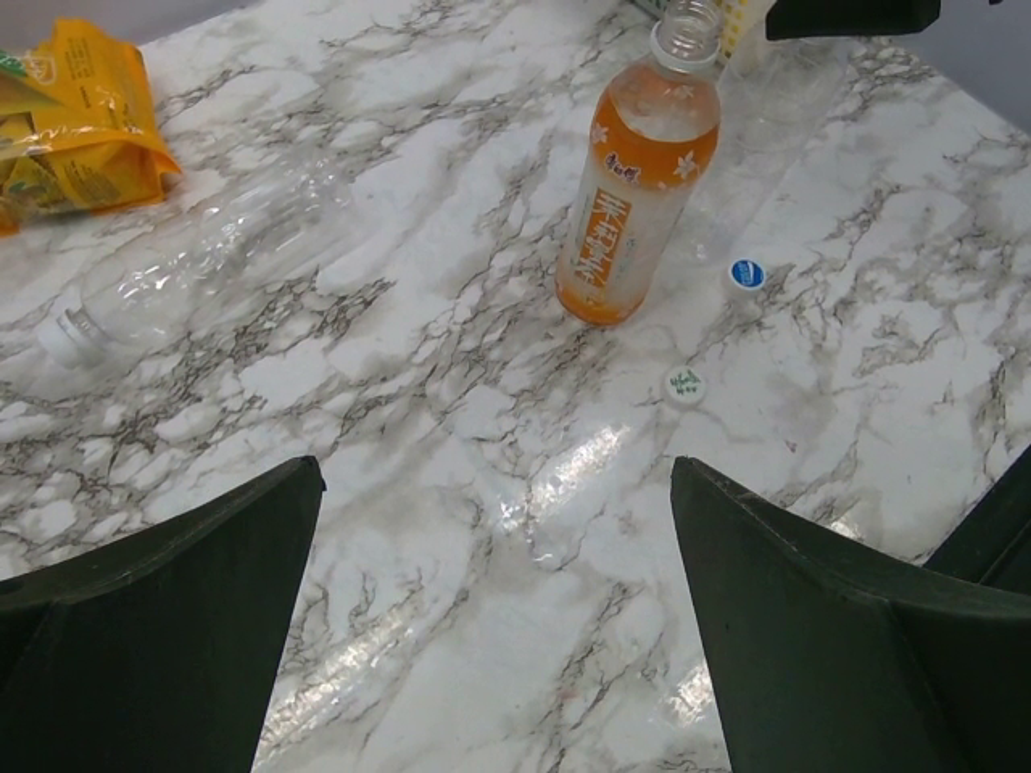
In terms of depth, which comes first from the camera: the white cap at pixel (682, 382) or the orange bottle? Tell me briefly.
The orange bottle sits closer.
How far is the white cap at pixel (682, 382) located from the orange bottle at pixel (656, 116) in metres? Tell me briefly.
They're about 0.191 m apart.
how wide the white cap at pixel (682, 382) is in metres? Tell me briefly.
My estimate is 0.029 m.
